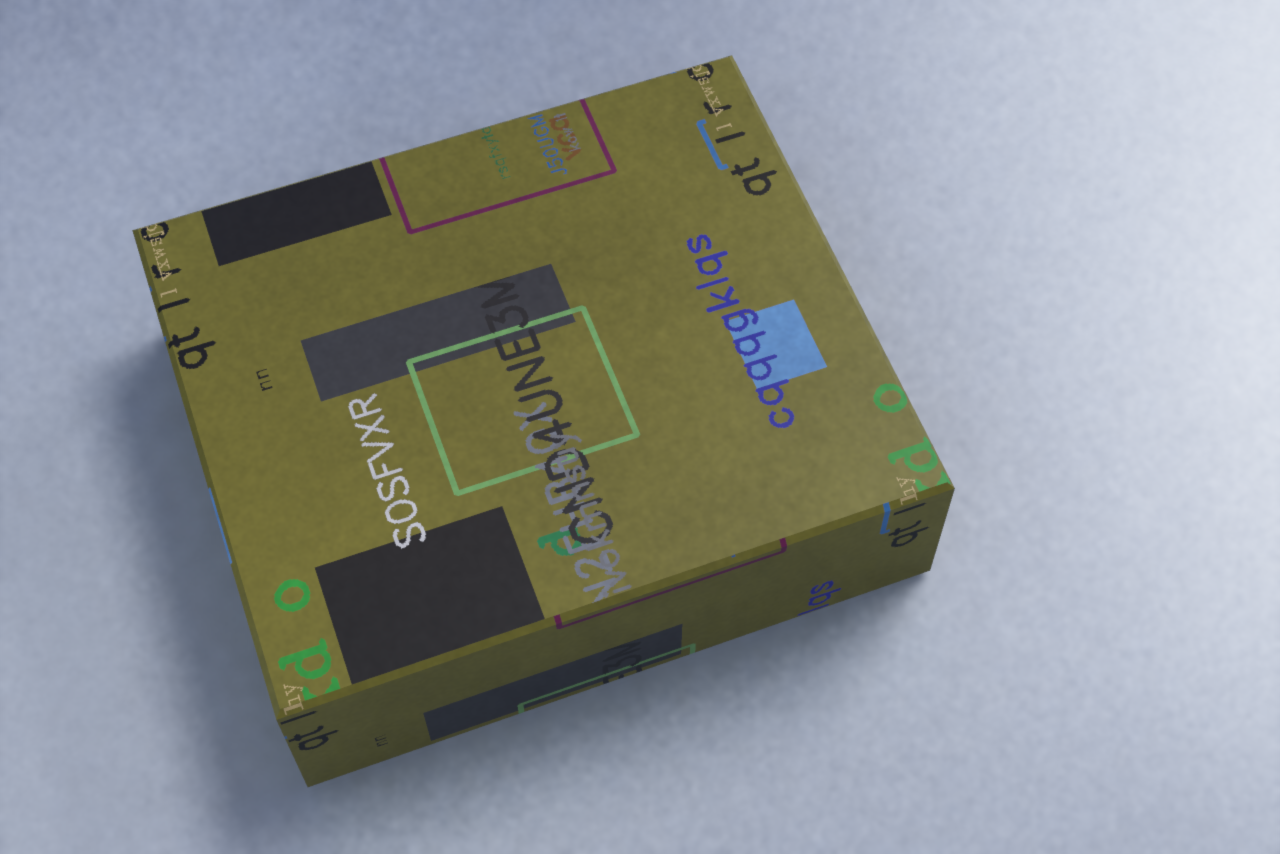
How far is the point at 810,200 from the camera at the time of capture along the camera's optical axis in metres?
0.290

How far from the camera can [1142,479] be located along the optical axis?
26.6cm

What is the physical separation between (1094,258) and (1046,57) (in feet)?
0.128

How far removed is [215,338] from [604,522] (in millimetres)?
57

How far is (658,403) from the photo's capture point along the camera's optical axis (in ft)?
0.796

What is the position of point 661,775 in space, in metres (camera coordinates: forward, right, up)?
(0.245, 0.003, -0.045)

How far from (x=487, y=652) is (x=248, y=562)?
0.031 m

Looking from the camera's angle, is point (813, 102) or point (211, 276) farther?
point (813, 102)

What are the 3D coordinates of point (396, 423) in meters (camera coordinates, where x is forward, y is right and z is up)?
(0.241, -0.031, 0.000)

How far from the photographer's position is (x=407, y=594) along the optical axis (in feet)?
0.753

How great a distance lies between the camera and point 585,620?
230mm

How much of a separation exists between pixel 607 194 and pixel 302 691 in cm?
8.0

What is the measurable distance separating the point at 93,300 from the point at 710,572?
0.355 feet

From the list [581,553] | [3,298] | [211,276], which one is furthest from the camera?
[3,298]

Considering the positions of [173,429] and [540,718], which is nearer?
[540,718]

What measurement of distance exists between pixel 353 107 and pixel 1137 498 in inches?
5.25

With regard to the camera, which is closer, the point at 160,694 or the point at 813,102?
the point at 160,694

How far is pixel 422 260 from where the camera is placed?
0.832ft

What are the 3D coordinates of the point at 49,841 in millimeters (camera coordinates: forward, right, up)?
(241, -75, -52)

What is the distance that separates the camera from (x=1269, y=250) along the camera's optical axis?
0.935ft

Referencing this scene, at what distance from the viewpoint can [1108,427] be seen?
270 millimetres

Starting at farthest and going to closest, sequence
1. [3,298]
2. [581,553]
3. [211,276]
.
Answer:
[3,298]
[211,276]
[581,553]

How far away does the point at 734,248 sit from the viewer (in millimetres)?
254
